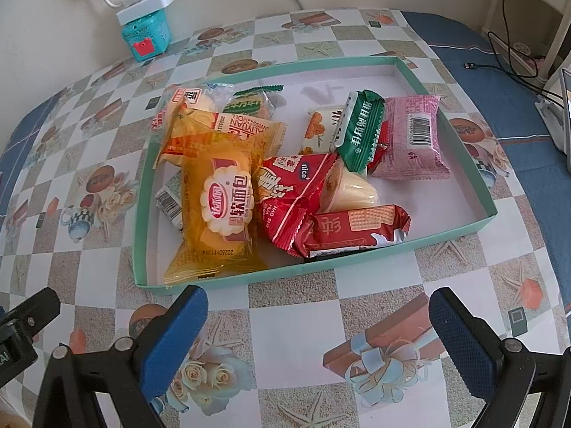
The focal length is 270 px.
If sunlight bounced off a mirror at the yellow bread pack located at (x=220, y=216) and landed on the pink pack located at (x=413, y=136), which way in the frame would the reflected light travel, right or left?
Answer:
right
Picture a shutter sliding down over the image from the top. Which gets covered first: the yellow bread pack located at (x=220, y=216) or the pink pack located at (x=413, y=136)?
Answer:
the pink pack
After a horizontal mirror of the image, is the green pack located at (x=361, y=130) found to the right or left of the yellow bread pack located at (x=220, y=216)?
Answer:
left
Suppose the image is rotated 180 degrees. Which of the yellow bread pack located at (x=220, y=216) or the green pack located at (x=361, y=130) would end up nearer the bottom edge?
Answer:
the green pack
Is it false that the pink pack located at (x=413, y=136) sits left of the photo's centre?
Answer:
yes
